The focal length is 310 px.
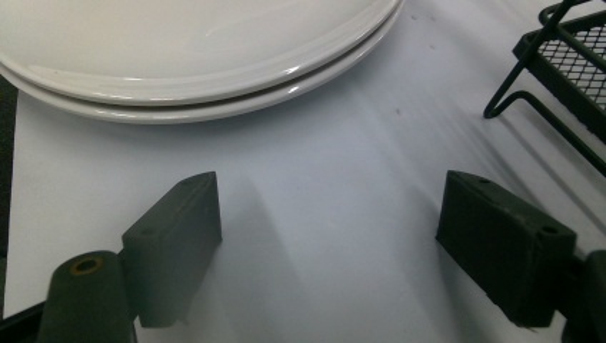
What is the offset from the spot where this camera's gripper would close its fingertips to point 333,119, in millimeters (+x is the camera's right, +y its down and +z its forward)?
(4, -28, 17)

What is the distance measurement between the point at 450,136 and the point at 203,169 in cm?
9.8

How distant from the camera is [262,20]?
0.483 feet

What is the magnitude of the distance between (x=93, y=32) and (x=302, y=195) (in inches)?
5.06

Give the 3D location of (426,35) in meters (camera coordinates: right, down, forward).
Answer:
(0.061, -0.067, 0.152)

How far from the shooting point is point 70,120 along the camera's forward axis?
13.2 centimetres

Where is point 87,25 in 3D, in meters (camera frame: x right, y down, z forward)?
(-0.103, -0.070, 0.147)

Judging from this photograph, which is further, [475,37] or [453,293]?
[475,37]

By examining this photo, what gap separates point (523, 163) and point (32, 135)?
0.648ft

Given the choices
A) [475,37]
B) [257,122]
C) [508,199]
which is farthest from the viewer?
[475,37]

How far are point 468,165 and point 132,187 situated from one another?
127mm

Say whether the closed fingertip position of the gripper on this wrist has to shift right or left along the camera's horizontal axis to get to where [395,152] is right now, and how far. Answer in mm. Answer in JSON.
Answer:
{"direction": "right", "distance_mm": 27}

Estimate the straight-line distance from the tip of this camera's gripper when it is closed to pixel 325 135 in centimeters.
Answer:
2.5

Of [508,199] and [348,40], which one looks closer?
[508,199]

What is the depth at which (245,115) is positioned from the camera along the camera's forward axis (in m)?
0.13

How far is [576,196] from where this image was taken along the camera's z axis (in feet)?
0.36

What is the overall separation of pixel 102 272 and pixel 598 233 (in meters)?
0.14

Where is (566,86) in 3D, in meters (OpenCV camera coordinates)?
(0.079, -0.025, 0.092)

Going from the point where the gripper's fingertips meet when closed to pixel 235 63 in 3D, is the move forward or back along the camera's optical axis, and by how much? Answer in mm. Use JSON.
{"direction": "forward", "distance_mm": 28}

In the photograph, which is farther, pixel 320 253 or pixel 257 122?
pixel 257 122

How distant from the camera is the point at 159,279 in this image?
6.1 centimetres

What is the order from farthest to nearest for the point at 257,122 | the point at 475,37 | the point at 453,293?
the point at 475,37 > the point at 257,122 > the point at 453,293

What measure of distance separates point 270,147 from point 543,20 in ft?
0.32

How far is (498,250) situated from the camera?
0.07m

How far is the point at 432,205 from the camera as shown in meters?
0.11

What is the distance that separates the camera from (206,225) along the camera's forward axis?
7.9 centimetres

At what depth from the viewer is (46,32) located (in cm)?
13.6
